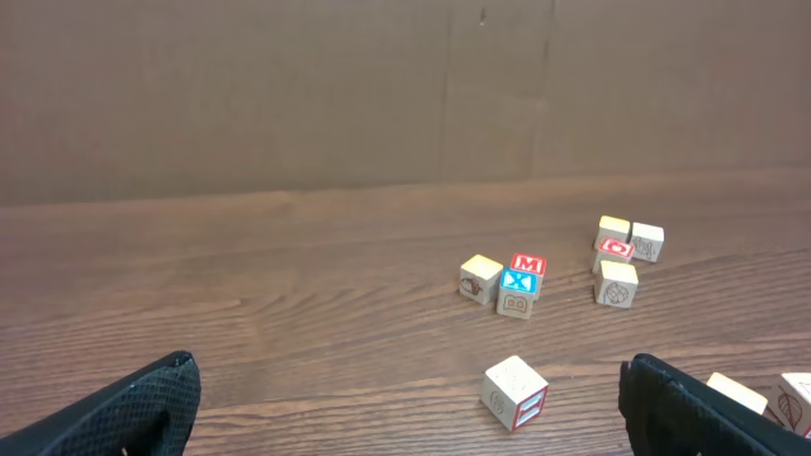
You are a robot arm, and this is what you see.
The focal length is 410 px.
- How far forward must the end effector still travel before its fingertips come level with the pale block at 513,385 (millimetres)? Format: JSON
- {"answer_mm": 125}
- In the image from the wrist camera, what shift lines the gripper up on the pale block at 513,385 (millimetres)? Format: JSON Count left and down as positive.
- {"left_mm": -70, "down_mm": 138}
- The white block at 646,233 on the left side of the tool? Format: JSON
- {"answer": false}
- What's the distance to the white block at 646,233 from the camera position (millimetres)? Format: JSON
- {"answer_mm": 445}
